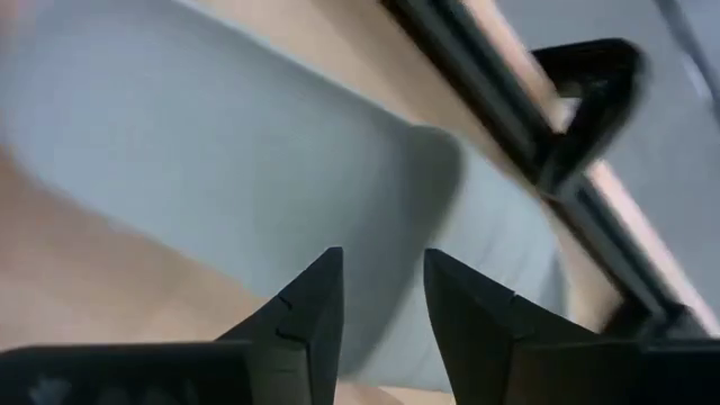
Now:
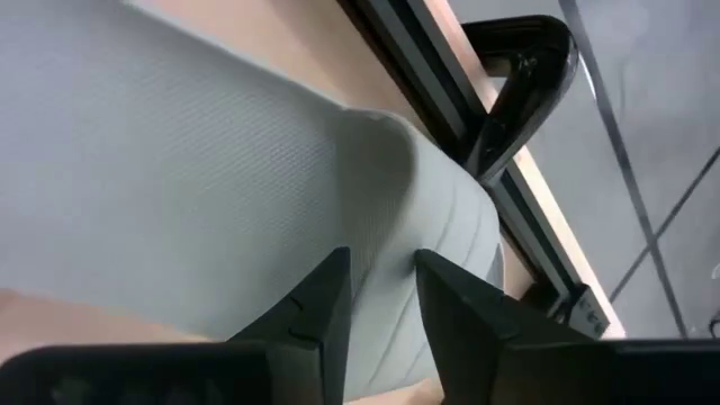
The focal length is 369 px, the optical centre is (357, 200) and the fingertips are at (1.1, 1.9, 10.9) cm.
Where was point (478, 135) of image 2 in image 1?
[549, 151]
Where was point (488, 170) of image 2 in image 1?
[558, 185]
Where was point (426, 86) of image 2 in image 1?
[496, 108]
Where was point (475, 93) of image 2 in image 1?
[544, 113]
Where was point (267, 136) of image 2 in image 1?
[343, 149]
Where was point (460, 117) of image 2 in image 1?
[529, 135]
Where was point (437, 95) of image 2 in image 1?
[504, 114]
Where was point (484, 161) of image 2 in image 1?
[557, 177]
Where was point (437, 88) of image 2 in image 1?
[506, 110]
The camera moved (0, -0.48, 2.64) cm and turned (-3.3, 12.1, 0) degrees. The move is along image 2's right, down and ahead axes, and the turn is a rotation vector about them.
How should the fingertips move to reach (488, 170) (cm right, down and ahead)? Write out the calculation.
In image 1: (558, 185)
Lens distortion: small, but there's too little parallax to triangulate reliably
Estimated depth ≈ 16.4 cm
Right of the camera = (x − centre x) × depth ÷ focal length = (488 − 357) × 16.4 ÷ 369 = 5.8 cm
Down from the camera = (y − centre y) × depth ÷ focal length = (170 − 200) × 16.4 ÷ 369 = -1.3 cm
Offset = (right, down, depth) − fingertips = (5.8, -1.3, 16.4) − (1.1, 1.9, 10.9) = (4.7, -3.2, 5.5) cm
Between the fingers? no
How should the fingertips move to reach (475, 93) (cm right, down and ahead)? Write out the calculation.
In image 1: (544, 113)
Lens distortion: small, but there's too little parallax to triangulate reliably
Estimated depth ≈ 16.0 cm
Right of the camera = (x − centre x) × depth ÷ focal length = (475 − 357) × 16.0 ÷ 369 = 5.1 cm
Down from the camera = (y − centre y) × depth ÷ focal length = (93 − 200) × 16.0 ÷ 369 = -4.6 cm
Offset = (right, down, depth) − fingertips = (5.1, -4.6, 16.0) − (1.1, 1.9, 10.9) = (4.0, -6.5, 5.1) cm
Between the fingers? no
